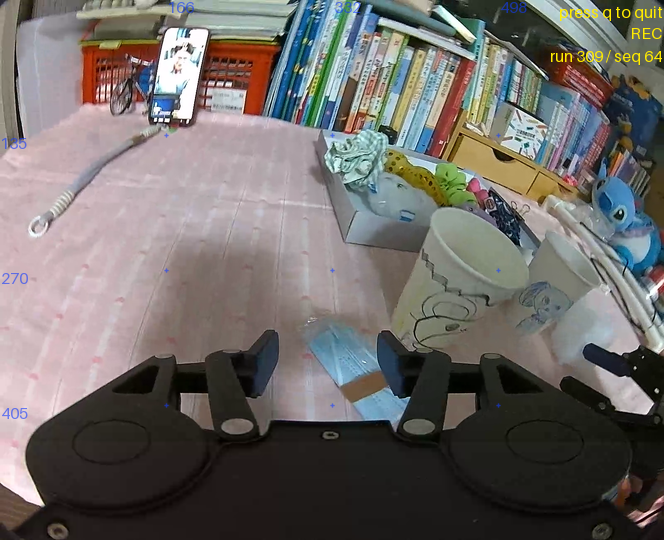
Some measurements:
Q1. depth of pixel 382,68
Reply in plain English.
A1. Approximately 49.6 cm.

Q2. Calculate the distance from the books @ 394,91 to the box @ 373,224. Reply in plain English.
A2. Close to 41.7 cm.

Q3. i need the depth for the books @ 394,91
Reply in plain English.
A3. Roughly 54.6 cm.

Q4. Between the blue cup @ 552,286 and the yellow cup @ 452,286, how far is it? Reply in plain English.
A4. Close to 14.2 cm.

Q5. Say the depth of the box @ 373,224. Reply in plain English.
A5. Around 27.7 cm.

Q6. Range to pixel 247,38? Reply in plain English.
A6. Depth: 38.1 cm.

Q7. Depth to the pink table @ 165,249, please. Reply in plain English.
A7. It's about 22.4 cm away.

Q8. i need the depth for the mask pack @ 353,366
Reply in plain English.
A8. The depth is 19.7 cm.

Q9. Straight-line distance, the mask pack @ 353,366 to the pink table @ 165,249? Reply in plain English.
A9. Just about 16.9 cm.

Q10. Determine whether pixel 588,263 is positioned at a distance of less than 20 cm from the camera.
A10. No

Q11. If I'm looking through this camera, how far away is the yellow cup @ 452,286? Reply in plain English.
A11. Around 17.2 cm.

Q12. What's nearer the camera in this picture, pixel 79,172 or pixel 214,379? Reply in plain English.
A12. Going with pixel 214,379.

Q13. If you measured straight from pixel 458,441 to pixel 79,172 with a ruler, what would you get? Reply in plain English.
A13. Best guess: 40.8 cm.

